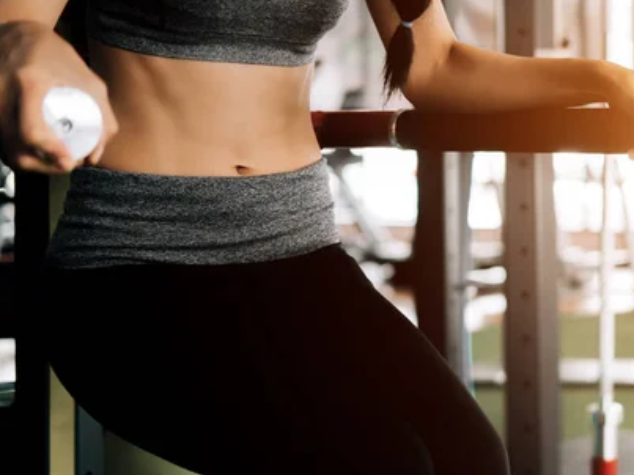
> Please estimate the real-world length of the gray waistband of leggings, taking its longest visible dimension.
0.32 metres
